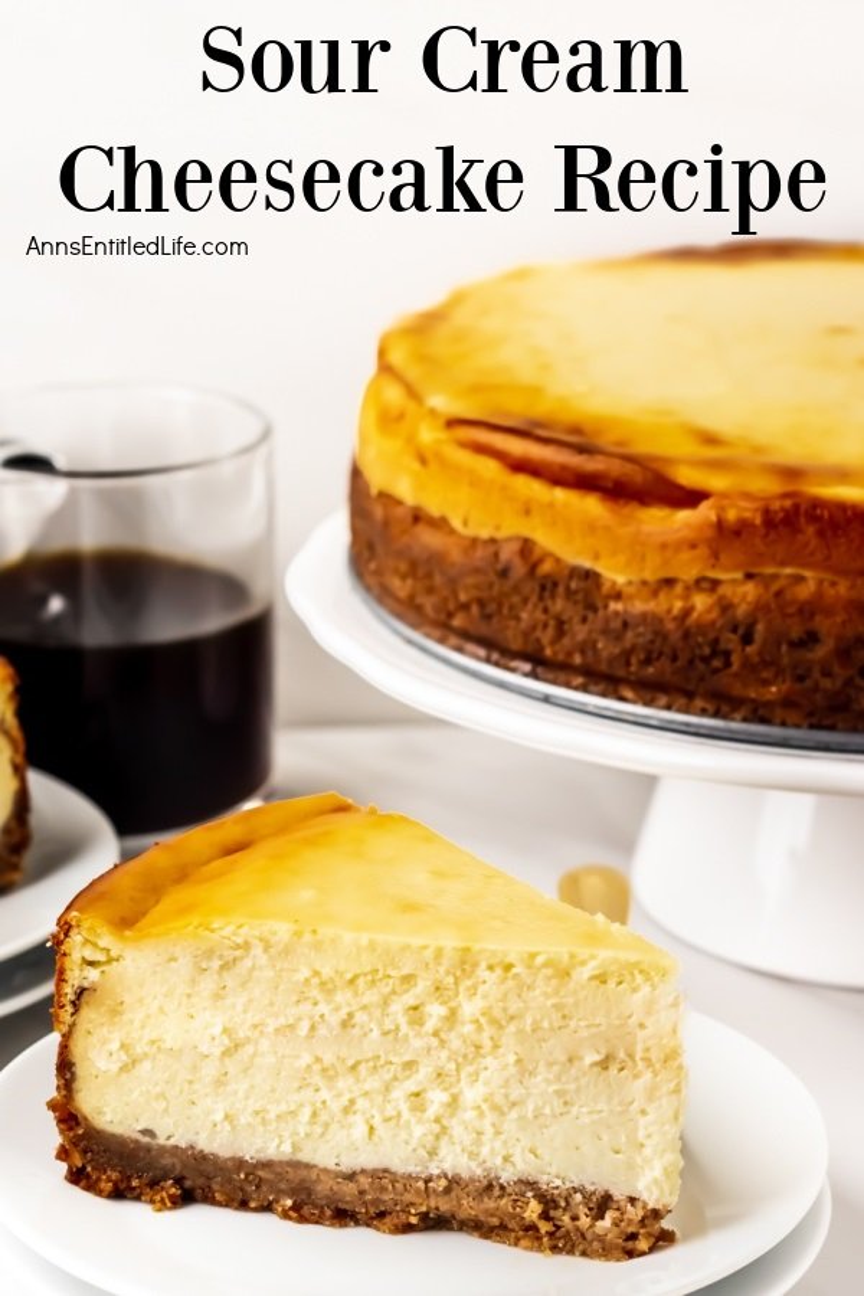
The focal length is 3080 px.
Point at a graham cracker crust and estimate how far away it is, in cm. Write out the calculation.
Position in the image: (360, 1194)
Edge pixels: (58, 1155), (671, 1237)
Span in the image = √((671 - 58)² + (1237 - 1155)²) = 618 px
Actual span ≈ 10.9 cm
Distance from the camera = focal length × actual span / span in the image = 3080 × 10.9 / 618 = 54.3 cm
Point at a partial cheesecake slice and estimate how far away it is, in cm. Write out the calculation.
Position in the image: (367, 1036)
Edge pixels: (61, 971), (678, 1105)
Span in the image = √((678 - 61)² + (1105 - 971)²) = 631 px
Actual span ≈ 11.1 cm
Distance from the camera = focal length × actual span / span in the image = 3080 × 11.1 / 631 = 54.2 cm
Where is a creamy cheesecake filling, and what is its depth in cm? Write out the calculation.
Position in the image: (385, 1057)
Edge pixels: (74, 1027), (678, 1087)
Span in the image = √((678 - 74)² + (1087 - 1027)²) = 607 px
Actual span ≈ 10.6 cm
Distance from the camera = focal length × actual span / span in the image = 3080 × 10.6 / 607 = 53.8 cm
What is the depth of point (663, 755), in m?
0.592
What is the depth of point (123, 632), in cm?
71.1
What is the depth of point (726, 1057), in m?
0.568
